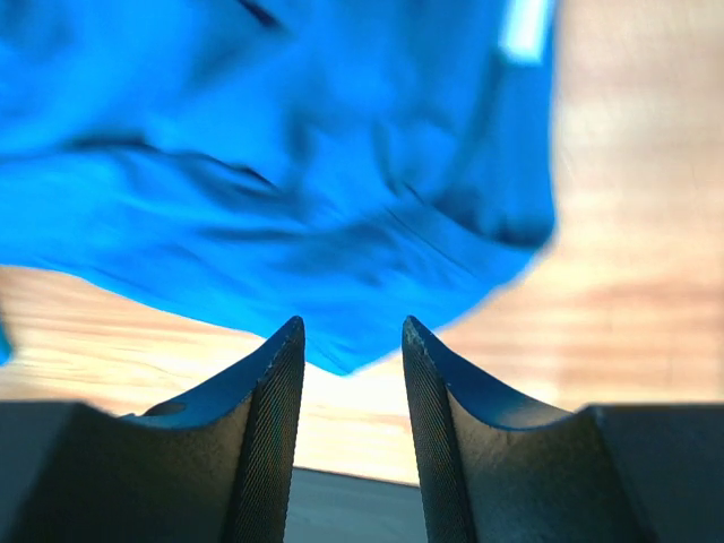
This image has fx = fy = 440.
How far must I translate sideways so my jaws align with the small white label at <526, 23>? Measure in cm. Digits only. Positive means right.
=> 6.4
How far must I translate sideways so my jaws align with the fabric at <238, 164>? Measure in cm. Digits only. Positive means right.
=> -6.0
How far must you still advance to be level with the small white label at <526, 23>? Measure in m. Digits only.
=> 0.092
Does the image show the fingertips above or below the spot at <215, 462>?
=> above
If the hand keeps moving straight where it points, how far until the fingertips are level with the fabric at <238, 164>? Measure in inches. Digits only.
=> 4.1
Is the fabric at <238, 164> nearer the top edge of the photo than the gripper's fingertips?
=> yes
